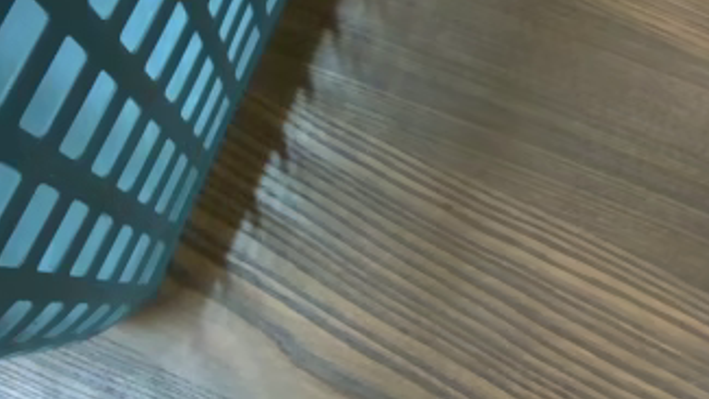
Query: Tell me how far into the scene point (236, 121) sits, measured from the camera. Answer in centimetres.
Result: 39.2 cm.
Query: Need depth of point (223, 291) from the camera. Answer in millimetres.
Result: 371 mm.
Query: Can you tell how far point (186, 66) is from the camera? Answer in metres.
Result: 0.274 m.
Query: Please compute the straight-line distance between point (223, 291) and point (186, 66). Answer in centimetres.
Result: 13.7 cm.
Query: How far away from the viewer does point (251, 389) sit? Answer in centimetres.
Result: 35.7 cm.
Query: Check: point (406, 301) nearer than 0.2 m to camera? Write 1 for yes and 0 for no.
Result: 0
